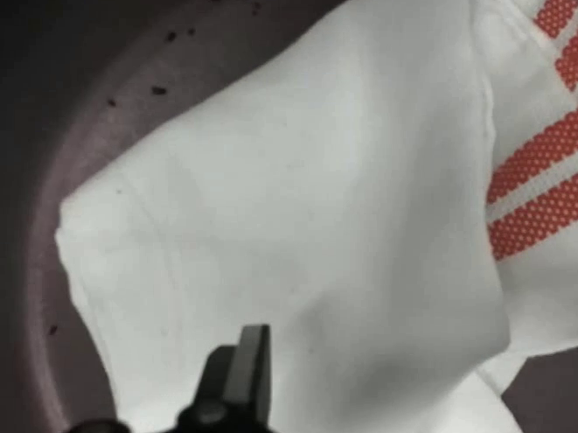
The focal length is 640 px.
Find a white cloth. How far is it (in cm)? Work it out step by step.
Pixel: (300, 213)
Edges: (275, 58), (498, 391)
Span in pixels = √((498 - 275)² + (391 - 58)²) = 401 px
Physical span ≈ 13.3 cm
Depth = focal length · physical span / span in pixels = 640 · 13.3 / 401 = 21.2 cm
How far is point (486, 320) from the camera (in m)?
0.162
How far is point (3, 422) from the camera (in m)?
0.218
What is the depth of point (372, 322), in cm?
18.8
